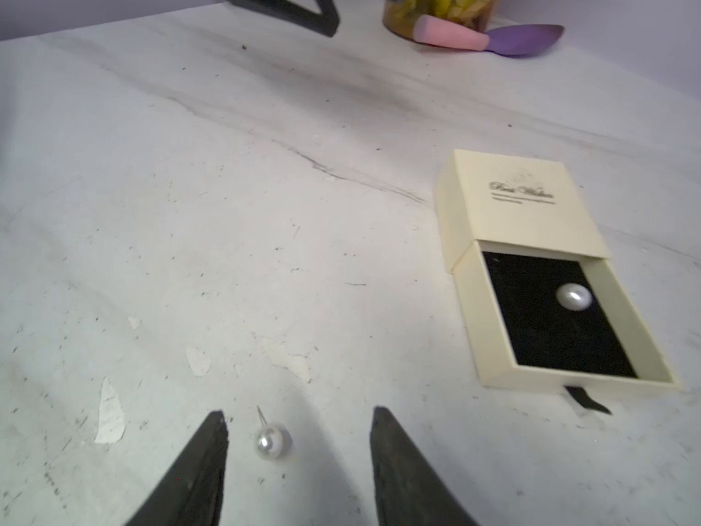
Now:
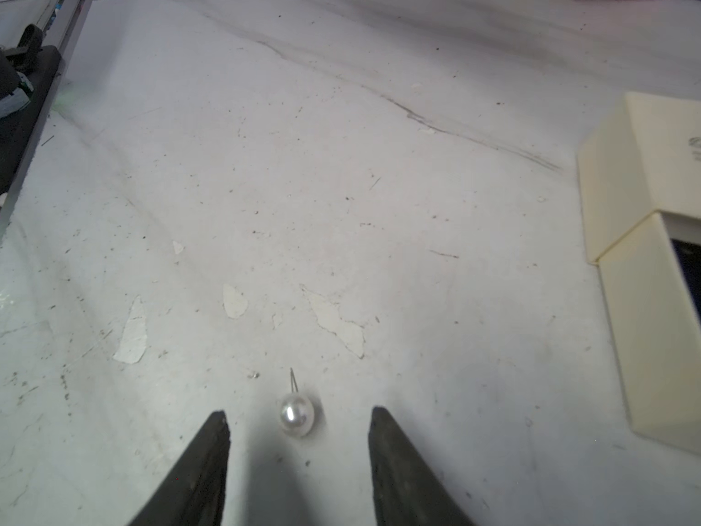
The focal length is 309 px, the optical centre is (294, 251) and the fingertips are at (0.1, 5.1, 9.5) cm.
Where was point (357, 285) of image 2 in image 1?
[297, 323]
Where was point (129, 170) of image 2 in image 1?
[62, 252]
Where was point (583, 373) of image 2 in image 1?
[451, 353]
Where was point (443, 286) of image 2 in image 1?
[358, 310]
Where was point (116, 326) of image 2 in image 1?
[90, 411]
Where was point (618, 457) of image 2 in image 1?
[475, 404]
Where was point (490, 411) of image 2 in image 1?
[400, 397]
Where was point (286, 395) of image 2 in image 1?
[258, 429]
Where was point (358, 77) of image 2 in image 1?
[268, 131]
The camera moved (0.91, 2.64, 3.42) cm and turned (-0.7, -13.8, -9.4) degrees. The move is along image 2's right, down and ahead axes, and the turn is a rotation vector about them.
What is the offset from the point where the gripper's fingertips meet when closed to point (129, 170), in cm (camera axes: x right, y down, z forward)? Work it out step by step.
Match in image 1: (62, 252)
Lens distortion: small, but non-square pixels can throw off triangulation
Depth by eye ≈ 20.6 cm
Right of the camera ≈ -11.1 cm
Down from the camera ≈ -5.0 cm
Offset = (right, down, depth) − fingertips = (-11.1, -5.0, 20.6) − (0.1, 5.1, 9.5) = (-11.2, -10.1, 11.1) cm
Between the fingers? no
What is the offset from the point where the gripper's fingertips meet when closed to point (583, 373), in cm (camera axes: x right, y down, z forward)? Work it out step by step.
Match in image 1: (451, 353)
Lens distortion: small
With the camera's turn undone = (451, 353) rotated by (0.7, 13.8, 9.4) degrees = (535, 400)
Disparity in x = 535 − 583 = -48 px
Pixels from centre = 535 − 294 = 241 px
Depth = (focal length × move right − pixels from centre × move ahead) ÷ disparity = (309 × 0.91 − 241 × 3.42) ÷ (-48) = (281.19 − 824.22) ÷ (-48) = -543.03 ÷ (-48) = 11.3 cm
Right of the camera ≈ 10.6 cm
Down from the camera ≈ 4.2 cm
Offset = (right, down, depth) − fingertips = (10.6, 4.2, 11.3) − (0.1, 5.1, 9.5) = (10.5, -0.9, 1.8) cm
Between the fingers? no
